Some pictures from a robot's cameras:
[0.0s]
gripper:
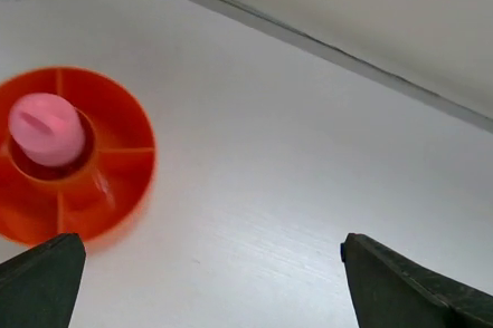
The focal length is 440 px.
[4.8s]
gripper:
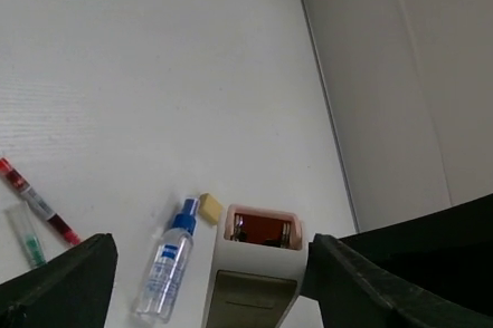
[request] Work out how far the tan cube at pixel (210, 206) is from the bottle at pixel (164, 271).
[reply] 4.1 inches
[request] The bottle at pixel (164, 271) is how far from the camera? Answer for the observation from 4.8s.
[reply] 16.1 inches
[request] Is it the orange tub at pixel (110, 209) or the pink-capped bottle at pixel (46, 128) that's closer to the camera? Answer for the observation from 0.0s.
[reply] the pink-capped bottle
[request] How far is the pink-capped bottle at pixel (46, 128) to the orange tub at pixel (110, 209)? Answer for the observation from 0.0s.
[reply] 4.3 inches
